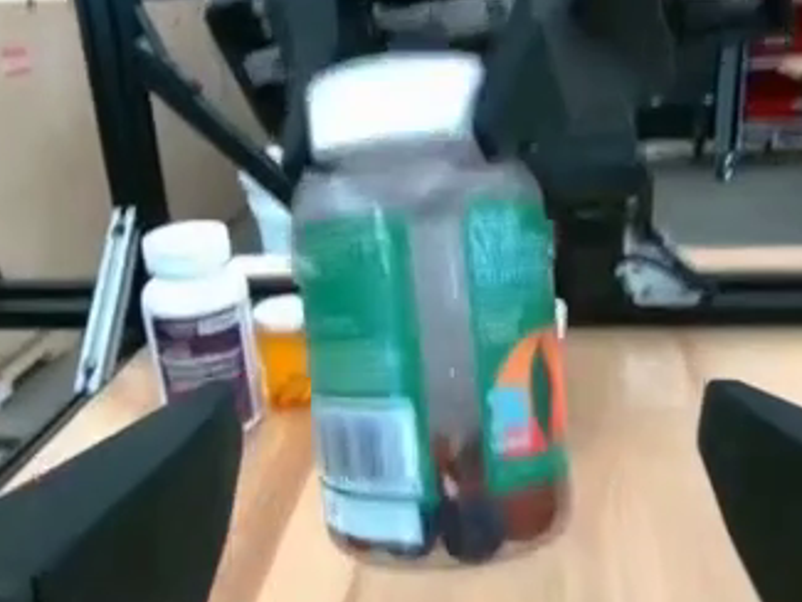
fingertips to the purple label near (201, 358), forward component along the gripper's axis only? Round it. Roughly 34 cm
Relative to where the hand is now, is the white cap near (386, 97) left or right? Left
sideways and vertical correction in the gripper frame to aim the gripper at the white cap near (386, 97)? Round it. Left 1 cm, then up 3 cm
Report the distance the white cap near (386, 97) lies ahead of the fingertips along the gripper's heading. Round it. Roughly 9 cm
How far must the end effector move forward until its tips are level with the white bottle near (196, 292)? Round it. Roughly 34 cm
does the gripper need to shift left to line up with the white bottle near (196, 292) Yes
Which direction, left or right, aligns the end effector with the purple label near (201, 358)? Left
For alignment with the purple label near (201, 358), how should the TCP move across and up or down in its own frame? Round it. Left 13 cm, then down 16 cm
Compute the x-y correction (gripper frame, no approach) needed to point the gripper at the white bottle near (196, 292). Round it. Left 13 cm, then down 12 cm
